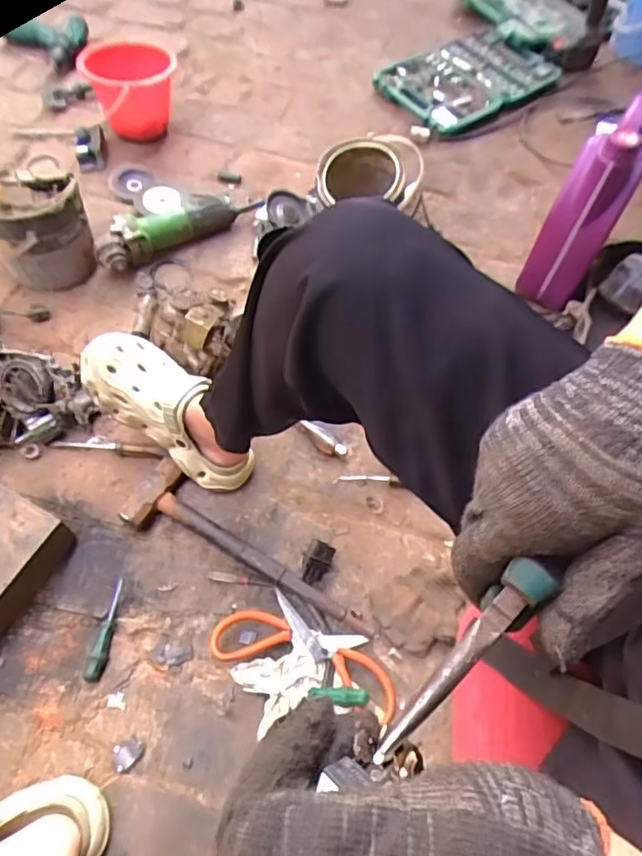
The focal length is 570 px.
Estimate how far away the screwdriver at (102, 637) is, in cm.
69.0
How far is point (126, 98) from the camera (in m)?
0.972
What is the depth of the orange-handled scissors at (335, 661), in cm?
67.9
